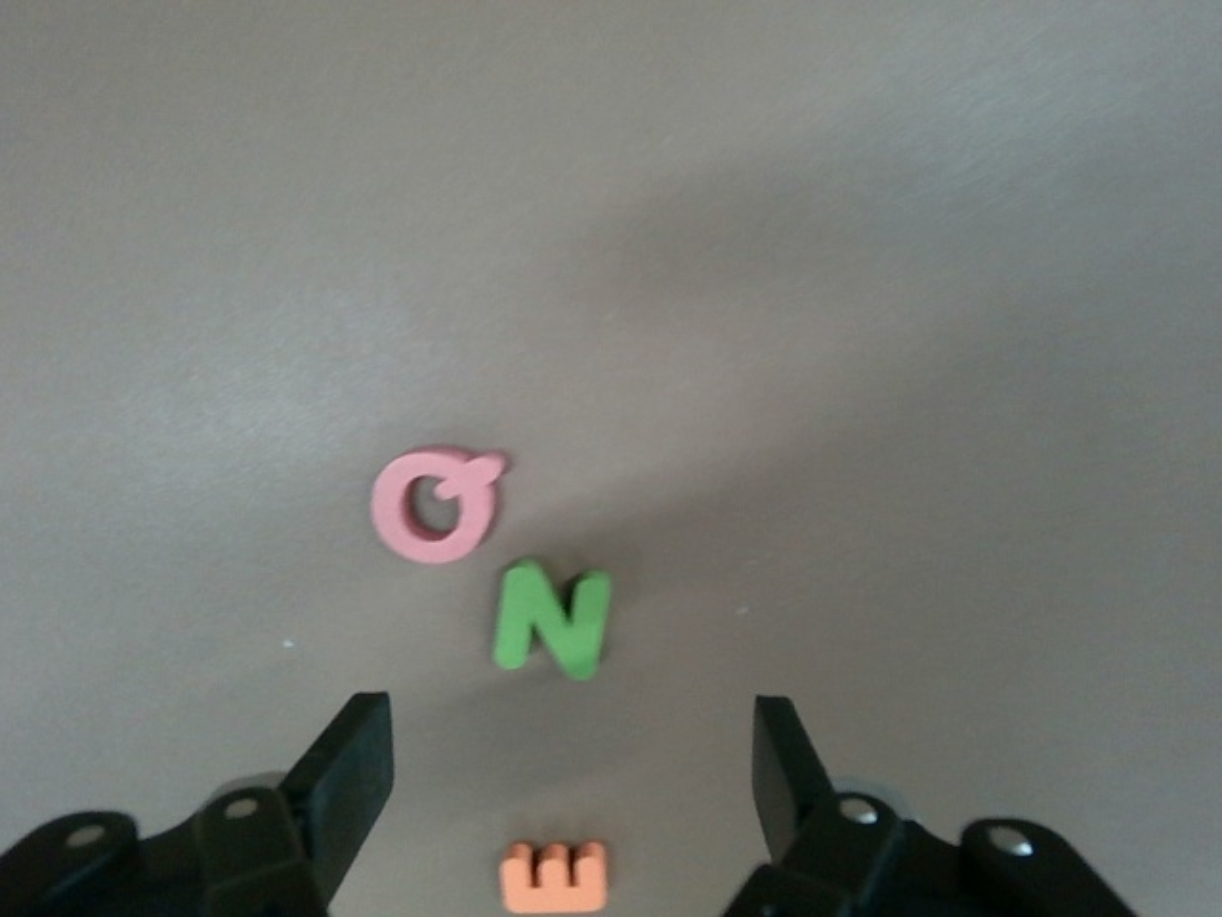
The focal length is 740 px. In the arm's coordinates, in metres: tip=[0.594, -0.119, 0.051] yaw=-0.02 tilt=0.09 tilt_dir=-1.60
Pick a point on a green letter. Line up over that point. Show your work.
Green letter: pixel (531, 606)
Going straight down, the gripper lands at: (581, 653)
Error right in the image ≈ -0.013 m
Error up in the image ≈ 0.015 m
Image right, in the arm's axes = (cos(yaw), sin(yaw)) = (cos(-0.02), sin(-0.02)) = (1.000, -0.020)
Image up, in the arm's axes = (-sin(yaw), cos(yaw)) = (0.020, 1.000)
Move = error right × image right + error up × image up = -0.013 × (1.000, -0.020) + 0.015 × (0.020, 1.000) = (-0.013, 0.015) m
New position = tip + move = (0.594, -0.119) + (-0.013, 0.015) = (0.581, -0.104) m
Length of the move = √((-0.013)² + 0.015²) = 0.01985 m
Lined up before moving (within 0.02 m)? 0.01985 < 0.02, so yes
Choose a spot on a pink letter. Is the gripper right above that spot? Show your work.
Pink letter: pixel (468, 476)
Going straight down, the gripper lands at: (581, 653)
Error right in the image ≈ -0.029 m
Error up in the image ≈ 0.052 m
Image right, in the arm's axes = (cos(yaw), sin(yaw)) = (cos(-0.02), sin(-0.02)) = (1.000, -0.020)
Image up, in the arm's axes = (-sin(yaw), cos(yaw)) = (0.020, 1.000)
Move = error right × image right + error up × image up = -0.029 × (1.000, -0.020) + 0.052 × (0.020, 1.000) = (-0.028, 0.053) m
New position = tip + move = (0.594, -0.119) + (-0.028, 0.053) = (0.566, -0.066) m
Length of the move = √((-0.028)² + 0.053²) = 0.060 m
Lined up (within 0.02 m)? 0.060 ≥ 0.02, so no
